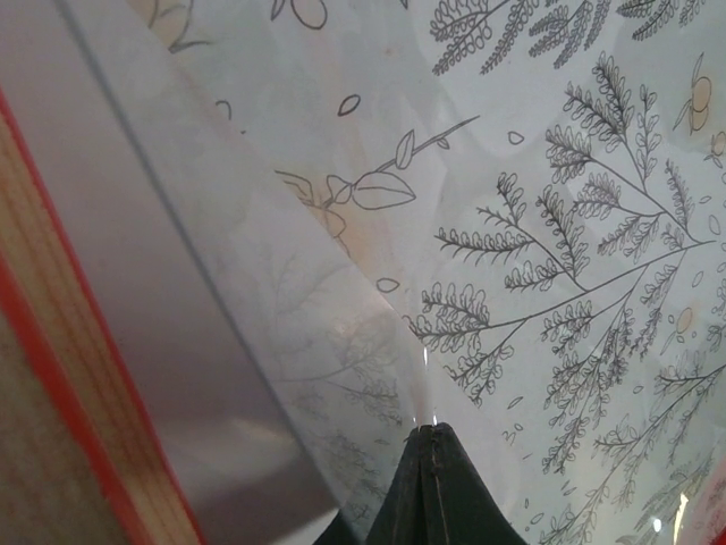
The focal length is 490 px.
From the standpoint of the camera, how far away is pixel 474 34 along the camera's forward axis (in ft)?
0.26

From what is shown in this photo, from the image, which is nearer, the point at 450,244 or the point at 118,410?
the point at 118,410

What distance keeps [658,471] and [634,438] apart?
0.03m

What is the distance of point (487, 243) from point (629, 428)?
0.318ft

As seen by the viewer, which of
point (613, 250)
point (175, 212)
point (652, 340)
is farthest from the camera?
point (652, 340)

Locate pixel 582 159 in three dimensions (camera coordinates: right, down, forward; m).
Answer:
(0.047, -0.024, 0.102)

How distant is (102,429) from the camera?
6.7 centimetres

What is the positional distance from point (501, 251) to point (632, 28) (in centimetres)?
5.6

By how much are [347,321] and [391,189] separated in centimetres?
2.3

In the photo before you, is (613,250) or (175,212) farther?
(613,250)

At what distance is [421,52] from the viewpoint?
76 mm

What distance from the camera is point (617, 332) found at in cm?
12.8

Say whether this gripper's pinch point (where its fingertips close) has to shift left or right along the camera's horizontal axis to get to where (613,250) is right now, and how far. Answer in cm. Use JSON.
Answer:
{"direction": "right", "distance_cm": 5.2}

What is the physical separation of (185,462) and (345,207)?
4.5cm

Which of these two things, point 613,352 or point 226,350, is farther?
point 613,352

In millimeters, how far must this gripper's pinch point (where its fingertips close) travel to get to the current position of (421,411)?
7

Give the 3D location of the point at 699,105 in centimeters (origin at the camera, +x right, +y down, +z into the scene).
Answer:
(8.8, -4.4, 11.9)

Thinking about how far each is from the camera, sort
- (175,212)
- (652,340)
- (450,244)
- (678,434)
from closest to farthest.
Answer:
1. (175,212)
2. (450,244)
3. (652,340)
4. (678,434)

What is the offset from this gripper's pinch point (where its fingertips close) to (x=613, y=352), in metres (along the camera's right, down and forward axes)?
(0.059, -0.012, 0.035)

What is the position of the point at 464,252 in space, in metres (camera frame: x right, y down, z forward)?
(0.019, -0.004, 0.092)

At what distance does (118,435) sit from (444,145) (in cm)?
6.5

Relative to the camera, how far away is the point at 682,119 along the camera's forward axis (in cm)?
11.7

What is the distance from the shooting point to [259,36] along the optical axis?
64mm

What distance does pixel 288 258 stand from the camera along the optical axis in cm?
7.4

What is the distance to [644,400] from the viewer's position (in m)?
0.15

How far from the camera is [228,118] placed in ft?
0.21

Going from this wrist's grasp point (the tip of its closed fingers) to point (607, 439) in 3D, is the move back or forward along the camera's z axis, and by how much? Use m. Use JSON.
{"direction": "forward", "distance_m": 0.048}
